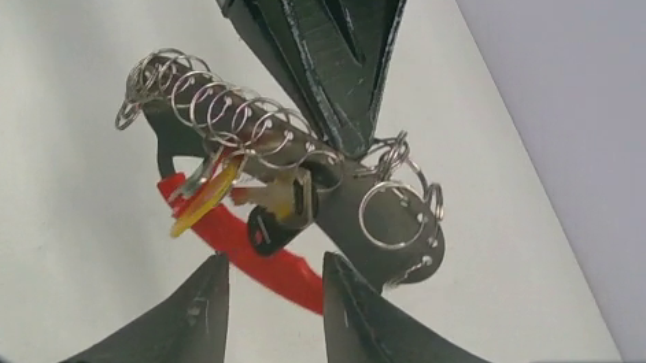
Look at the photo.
Measured left/right from the fingertips, the keys at (279, 210) sit 1 millimeter to the right.
The camera depth at the keys at (279, 210) is 199 millimeters.
